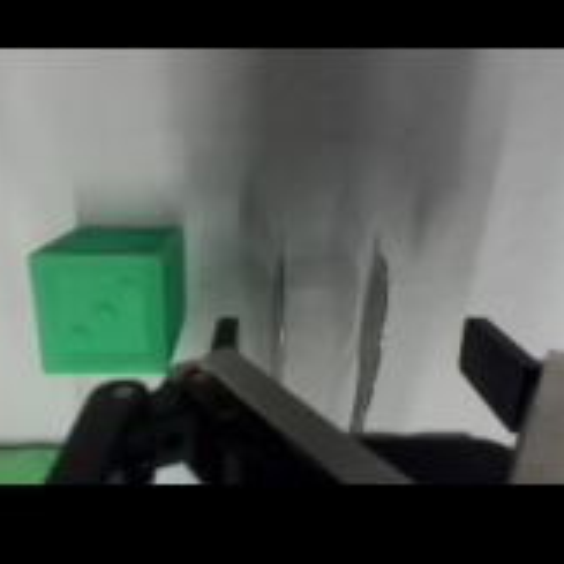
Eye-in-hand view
What's the depth to the green block @ (105, 299) in meters? Use a full sentence. Answer: The depth of the green block @ (105, 299) is 0.173m.
Seen from the camera, which is farther off, point (333, 375) or point (351, 160)? Use a full sentence. Answer: Between point (333, 375) and point (351, 160), the one lying at greater depth is point (333, 375).
Judging from the image, how far is the green block @ (105, 299) from point (333, 375) in meters? Use a full sentence. Answer: The real-world distance between the green block @ (105, 299) and point (333, 375) is approximately 0.135m.
closest to cam between point (233, 396) and point (136, 271)? Use a full sentence. Answer: Between point (233, 396) and point (136, 271), the lens is nearest to point (233, 396).
Tell me the distance between point (333, 160) and point (375, 361). (in meters) Use a full sentence. Answer: Taking depth into account, point (333, 160) and point (375, 361) are 0.110m apart.
Measure how far point (351, 160) and point (136, 271) are from each other. (in meters) Use a full sentence. Answer: Going straight from point (351, 160) to point (136, 271) covers 0.118m.
how far away is point (333, 160) from the camera in this shot
(in meters) Use a full sentence. Answer: In this image, the depth of point (333, 160) is roughly 0.211m.
Checking: how far is point (233, 396) from point (378, 143) in meters? Use a full sentence. Answer: The distance from point (233, 396) to point (378, 143) is 0.161m.
